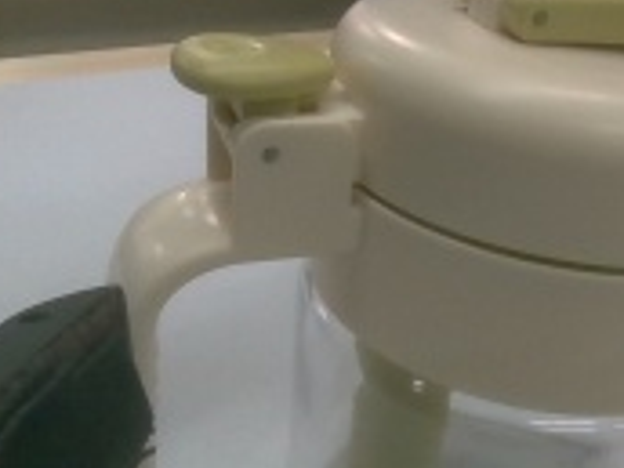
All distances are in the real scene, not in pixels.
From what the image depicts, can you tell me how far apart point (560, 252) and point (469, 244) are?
1.2cm

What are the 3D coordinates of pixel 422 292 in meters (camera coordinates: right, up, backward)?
(0.016, -0.008, -0.112)

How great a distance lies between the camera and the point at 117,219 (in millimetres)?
296

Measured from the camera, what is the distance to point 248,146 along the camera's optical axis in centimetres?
10.6

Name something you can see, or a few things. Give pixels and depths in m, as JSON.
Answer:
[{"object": "jar", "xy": [527, 321], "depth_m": 0.107}]

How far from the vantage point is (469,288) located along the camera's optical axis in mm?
108

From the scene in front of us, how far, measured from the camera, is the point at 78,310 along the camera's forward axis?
84mm

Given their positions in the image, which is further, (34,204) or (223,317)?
(34,204)

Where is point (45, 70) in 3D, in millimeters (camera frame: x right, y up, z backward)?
(-153, 95, -489)

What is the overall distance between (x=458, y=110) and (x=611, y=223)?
0.025m

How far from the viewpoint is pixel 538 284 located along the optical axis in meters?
0.104

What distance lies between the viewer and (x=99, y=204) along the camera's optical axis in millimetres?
306

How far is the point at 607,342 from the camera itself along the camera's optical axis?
10.7 cm

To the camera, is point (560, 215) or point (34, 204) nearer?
point (560, 215)

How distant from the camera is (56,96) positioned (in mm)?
392

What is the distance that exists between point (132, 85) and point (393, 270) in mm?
324

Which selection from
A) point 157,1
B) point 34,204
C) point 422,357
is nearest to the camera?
point 422,357

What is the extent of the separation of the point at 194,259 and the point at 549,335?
50 mm
